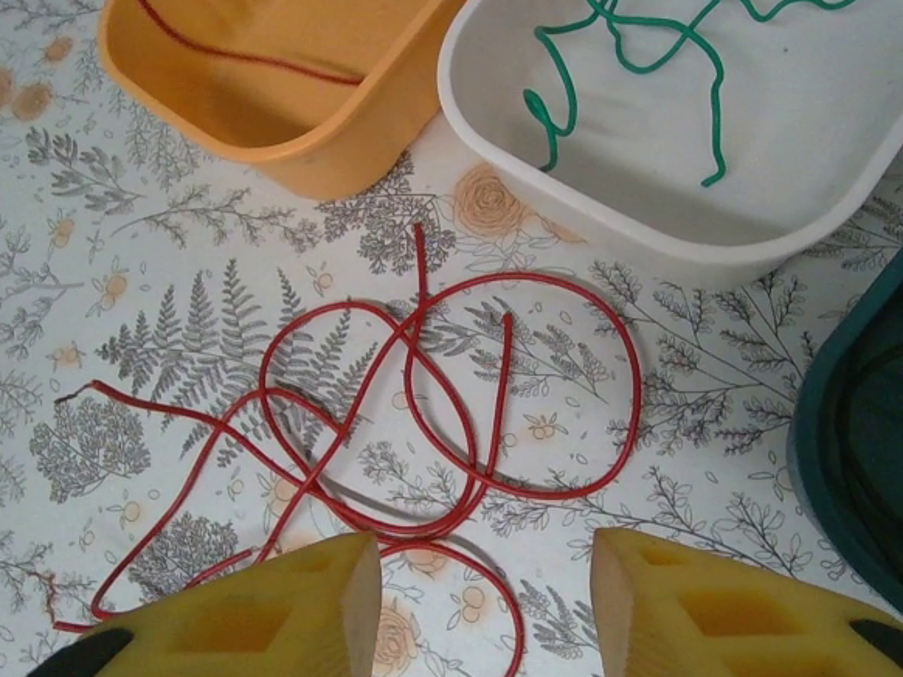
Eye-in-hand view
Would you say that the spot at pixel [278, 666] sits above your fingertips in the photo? No.
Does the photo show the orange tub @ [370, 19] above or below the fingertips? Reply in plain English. In the photo, the orange tub @ [370, 19] is above the fingertips.
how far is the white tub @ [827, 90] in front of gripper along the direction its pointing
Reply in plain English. To be level with the white tub @ [827, 90], the gripper must still advance 20.8 cm.
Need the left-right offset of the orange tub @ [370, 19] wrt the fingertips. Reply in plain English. The arm's lateral step to align the jaws with the orange tub @ [370, 19] is 5.9 cm left.
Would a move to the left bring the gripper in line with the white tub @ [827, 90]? no
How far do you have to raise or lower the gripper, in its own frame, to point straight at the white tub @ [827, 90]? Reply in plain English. For the arm to point straight at the white tub @ [827, 90], its up/down shift in the gripper's own frame is 5.6 cm up.
